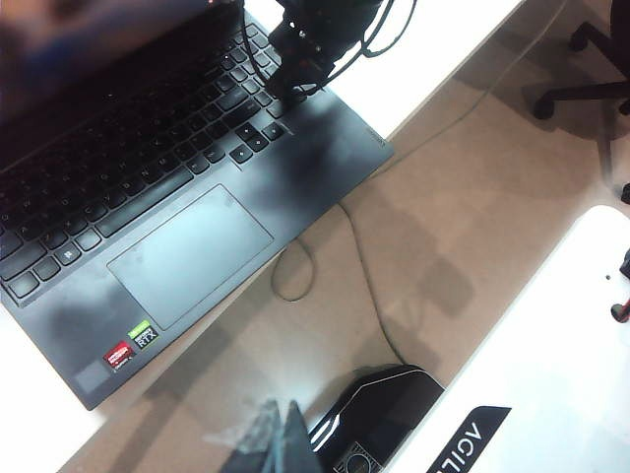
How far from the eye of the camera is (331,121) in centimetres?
46.3

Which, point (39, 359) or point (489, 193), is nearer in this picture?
point (39, 359)

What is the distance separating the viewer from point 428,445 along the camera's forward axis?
0.389m

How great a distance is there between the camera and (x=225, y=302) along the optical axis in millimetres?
400

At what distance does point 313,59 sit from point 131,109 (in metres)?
0.188

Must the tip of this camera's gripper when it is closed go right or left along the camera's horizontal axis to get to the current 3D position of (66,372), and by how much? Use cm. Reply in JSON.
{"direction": "left", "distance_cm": 18.7}

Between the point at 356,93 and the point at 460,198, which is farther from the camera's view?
the point at 460,198

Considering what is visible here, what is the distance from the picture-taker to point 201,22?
46.8 centimetres

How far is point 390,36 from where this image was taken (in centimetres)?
54.2

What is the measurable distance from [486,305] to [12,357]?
1.158 m

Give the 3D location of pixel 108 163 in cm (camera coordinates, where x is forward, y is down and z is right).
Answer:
(41.1, -6.8, -19.6)

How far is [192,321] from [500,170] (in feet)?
4.284

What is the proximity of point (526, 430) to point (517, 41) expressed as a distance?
5.437ft

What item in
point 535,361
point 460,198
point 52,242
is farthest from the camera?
point 460,198

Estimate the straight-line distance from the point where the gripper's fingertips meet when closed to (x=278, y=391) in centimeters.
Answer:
106.8

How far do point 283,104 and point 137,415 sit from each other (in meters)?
0.887

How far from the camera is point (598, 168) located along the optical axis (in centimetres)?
150.3

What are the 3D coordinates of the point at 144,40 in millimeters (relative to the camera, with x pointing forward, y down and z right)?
(432, -189, -172)

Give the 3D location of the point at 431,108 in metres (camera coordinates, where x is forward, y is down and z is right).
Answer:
(1.503, -0.433, 0.363)

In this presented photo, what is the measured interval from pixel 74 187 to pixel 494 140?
137.8 cm

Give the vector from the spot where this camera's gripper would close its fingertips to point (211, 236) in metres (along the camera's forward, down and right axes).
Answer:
(0.304, -0.039, -0.091)

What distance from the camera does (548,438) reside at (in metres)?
0.402

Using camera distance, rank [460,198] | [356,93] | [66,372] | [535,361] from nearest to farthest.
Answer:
1. [66,372]
2. [535,361]
3. [356,93]
4. [460,198]

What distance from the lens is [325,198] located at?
1.408ft

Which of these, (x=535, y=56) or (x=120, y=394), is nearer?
(x=120, y=394)

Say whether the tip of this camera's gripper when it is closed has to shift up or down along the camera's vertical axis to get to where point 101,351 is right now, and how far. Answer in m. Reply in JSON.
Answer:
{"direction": "down", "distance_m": 0.051}

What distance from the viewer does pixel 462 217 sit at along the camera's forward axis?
1364 mm
